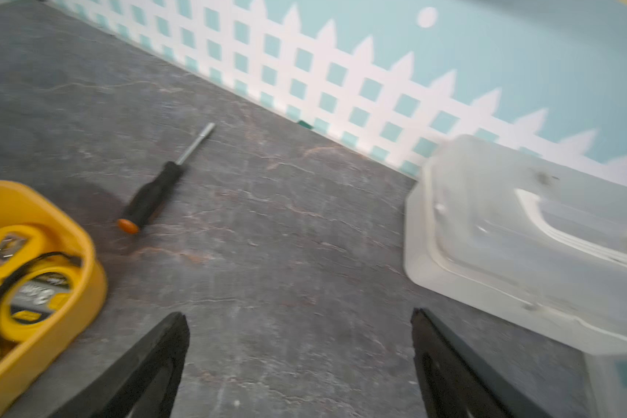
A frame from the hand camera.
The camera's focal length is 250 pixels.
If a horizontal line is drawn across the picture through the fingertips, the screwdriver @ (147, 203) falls above it.
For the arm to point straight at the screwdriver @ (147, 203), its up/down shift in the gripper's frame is 5.1 cm down.
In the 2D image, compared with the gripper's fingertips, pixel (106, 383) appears lower.
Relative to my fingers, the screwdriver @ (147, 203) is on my left.
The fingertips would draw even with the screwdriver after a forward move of 18.3 cm.
